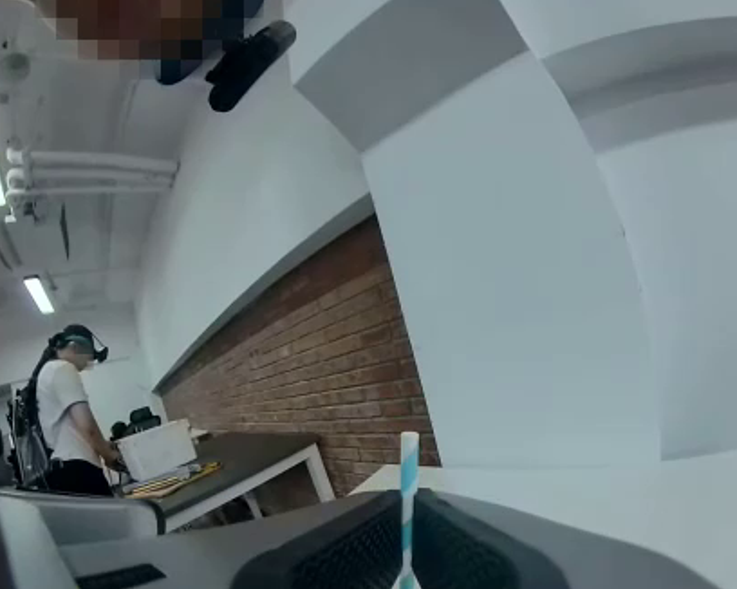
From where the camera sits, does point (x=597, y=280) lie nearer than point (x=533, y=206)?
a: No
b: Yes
b
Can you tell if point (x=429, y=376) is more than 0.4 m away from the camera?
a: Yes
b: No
a
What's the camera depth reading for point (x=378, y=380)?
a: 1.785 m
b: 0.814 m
b
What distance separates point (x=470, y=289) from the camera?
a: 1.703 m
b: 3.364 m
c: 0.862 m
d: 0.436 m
d
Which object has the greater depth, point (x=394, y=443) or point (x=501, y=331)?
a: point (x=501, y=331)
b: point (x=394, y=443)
b
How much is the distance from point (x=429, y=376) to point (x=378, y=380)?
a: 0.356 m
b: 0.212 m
a
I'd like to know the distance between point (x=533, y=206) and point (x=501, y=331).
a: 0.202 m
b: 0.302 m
a
